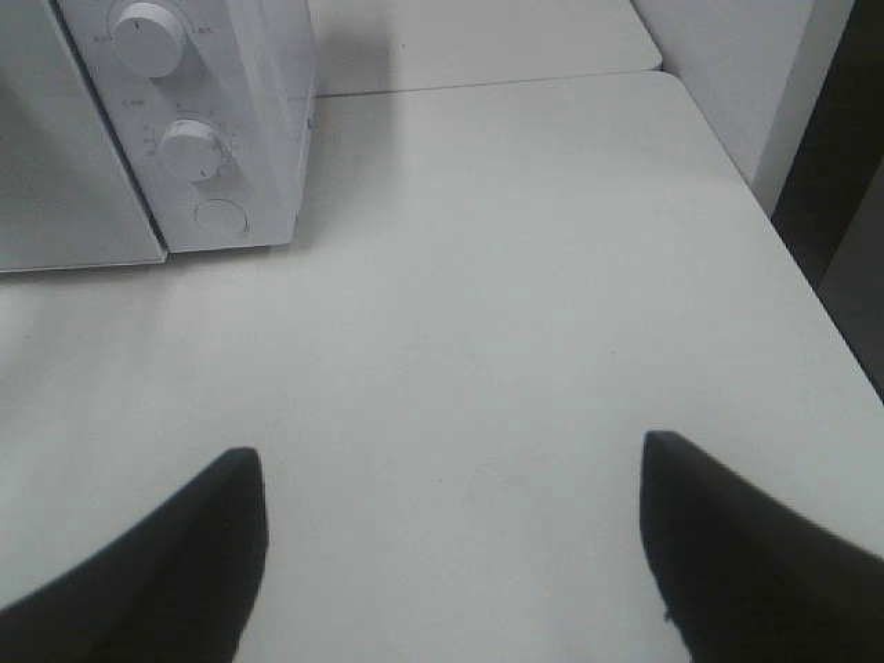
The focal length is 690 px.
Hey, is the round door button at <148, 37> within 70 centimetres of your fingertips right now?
yep
